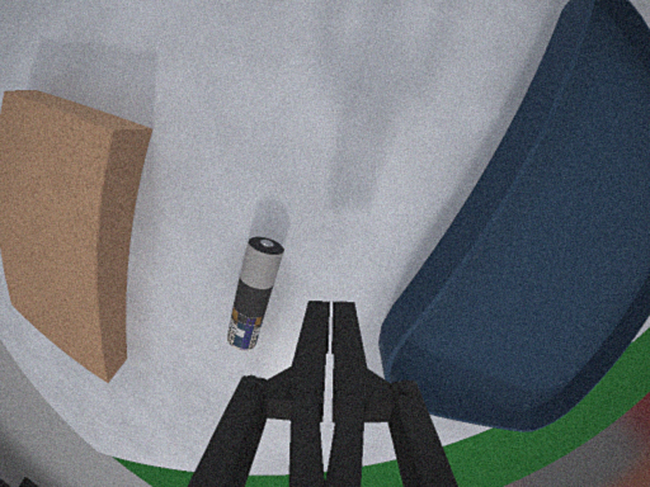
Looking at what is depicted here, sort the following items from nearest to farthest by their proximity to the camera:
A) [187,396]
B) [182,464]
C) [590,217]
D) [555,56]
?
[555,56] → [590,217] → [187,396] → [182,464]

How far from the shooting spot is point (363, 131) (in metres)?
0.12

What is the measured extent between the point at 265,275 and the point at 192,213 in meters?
0.05

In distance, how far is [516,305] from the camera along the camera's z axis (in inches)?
5.92

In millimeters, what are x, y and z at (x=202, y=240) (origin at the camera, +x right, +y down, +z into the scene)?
(-67, -2, 145)

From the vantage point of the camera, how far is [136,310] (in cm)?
16.7

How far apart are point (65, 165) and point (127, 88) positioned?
0.06 metres

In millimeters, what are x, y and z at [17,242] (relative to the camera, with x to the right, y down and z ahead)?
(-221, 0, 116)

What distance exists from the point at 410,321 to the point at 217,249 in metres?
0.11

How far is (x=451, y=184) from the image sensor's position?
130mm

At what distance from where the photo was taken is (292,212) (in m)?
0.14

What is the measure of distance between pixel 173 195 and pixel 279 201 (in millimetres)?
60

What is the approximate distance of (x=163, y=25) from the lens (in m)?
0.10

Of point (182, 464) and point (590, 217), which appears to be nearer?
point (590, 217)

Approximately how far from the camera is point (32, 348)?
21.1 centimetres

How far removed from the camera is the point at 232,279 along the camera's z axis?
6.03 inches

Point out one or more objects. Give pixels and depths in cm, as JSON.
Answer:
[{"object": "battery", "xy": [254, 292], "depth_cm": 13.4}, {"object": "box", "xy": [70, 221], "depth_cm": 10.9}, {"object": "tray", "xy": [545, 244], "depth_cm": 13.5}]
